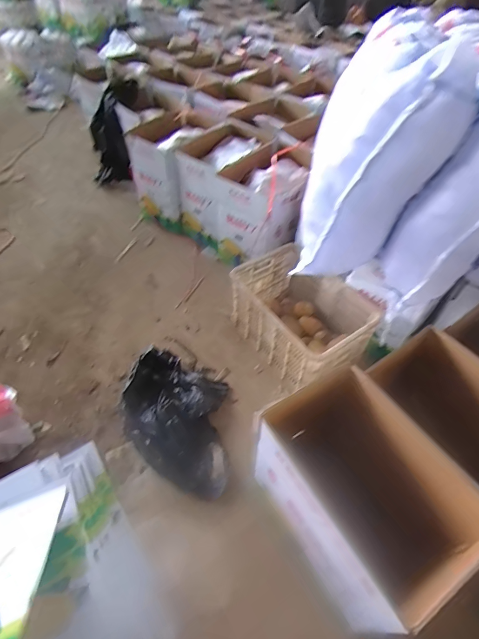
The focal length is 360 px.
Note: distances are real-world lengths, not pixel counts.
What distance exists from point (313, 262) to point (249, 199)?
0.57 meters

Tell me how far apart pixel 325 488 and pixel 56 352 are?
1.15 m

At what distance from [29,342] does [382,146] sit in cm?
144.4

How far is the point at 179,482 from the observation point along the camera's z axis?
1.24 metres

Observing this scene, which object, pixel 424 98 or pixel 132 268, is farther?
pixel 132 268

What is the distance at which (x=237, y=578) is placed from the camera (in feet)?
4.17

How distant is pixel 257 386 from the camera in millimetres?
1475

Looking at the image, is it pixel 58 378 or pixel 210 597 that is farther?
pixel 58 378

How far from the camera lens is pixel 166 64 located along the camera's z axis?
2.33 meters

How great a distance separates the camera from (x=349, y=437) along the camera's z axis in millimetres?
1010

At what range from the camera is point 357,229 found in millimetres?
989

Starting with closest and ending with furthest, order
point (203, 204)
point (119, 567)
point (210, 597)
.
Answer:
point (119, 567), point (210, 597), point (203, 204)

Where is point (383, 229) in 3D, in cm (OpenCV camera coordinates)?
(40.0, -24.8, 100.5)

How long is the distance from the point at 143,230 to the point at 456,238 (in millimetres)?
1596

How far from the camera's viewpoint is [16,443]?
118.7cm

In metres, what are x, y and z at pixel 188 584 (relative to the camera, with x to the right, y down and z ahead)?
(-0.171, 0.880, 1.205)

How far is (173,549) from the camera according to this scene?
3.959 ft

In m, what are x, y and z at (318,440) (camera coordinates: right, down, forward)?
(0.231, 0.356, 1.065)

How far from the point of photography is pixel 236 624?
1253 millimetres

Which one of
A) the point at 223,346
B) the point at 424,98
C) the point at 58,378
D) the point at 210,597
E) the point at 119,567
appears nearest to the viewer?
the point at 424,98

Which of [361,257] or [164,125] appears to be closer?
[361,257]

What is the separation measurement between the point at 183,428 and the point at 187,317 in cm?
56.3

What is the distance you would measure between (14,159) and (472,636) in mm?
2859
